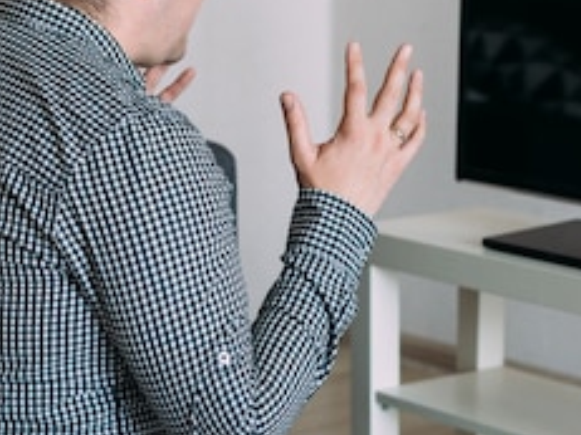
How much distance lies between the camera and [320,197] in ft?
7.18

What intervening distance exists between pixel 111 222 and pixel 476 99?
3.90ft

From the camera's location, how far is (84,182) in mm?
2080

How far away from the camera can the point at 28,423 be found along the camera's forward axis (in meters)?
2.18

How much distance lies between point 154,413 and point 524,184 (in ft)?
3.43

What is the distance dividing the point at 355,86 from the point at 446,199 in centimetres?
198

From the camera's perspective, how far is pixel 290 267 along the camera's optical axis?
2190 millimetres

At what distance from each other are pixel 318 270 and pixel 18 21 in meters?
0.41

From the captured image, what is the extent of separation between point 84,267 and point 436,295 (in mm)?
2178

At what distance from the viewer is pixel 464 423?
308cm

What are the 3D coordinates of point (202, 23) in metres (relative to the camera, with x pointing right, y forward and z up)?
(-0.18, 4.20, 0.39)

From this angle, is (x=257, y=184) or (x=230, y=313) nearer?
(x=230, y=313)

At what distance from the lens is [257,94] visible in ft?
14.2

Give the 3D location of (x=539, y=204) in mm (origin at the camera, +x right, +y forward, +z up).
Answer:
(472, 3925, 24)

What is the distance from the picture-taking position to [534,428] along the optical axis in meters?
3.01

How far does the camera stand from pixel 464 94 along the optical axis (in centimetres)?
317

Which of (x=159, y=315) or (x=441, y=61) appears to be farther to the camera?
(x=441, y=61)

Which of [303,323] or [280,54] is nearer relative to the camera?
[303,323]

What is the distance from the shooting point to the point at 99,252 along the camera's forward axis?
2.09 metres

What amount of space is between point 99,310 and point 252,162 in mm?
2203

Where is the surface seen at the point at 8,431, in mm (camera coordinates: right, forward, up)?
(-296, 2183, -225)
